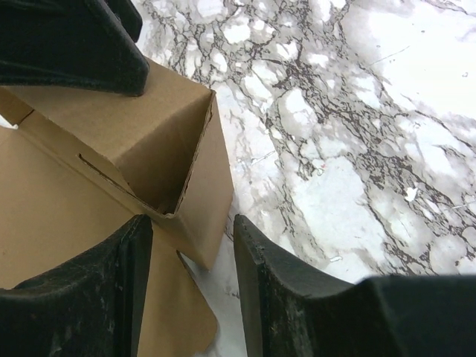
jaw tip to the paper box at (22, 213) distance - 14.0 cm
